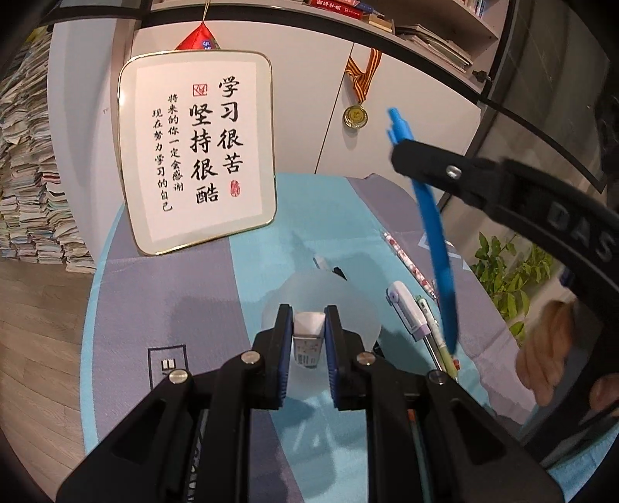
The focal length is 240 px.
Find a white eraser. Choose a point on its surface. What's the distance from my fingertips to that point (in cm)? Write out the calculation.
Where the fingertips would meet: pixel (310, 314), depth ~ 13.1 cm
White eraser: pixel (308, 324), depth ~ 11.9 cm
Ahead = object depth - fingertip depth = 11.9 - 13.1 = -1.2 cm
Right of the fingertips ~ -0.1 cm
Down from the fingertips ~ 0.2 cm
Straight-line distance = sqrt(ahead**2 + right**2 + down**2) = sqrt((-1.2)**2 + (-0.1)**2 + 0.2**2) = 1.2 cm
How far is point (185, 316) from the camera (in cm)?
20.5
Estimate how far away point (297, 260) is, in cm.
29.4
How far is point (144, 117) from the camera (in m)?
0.177
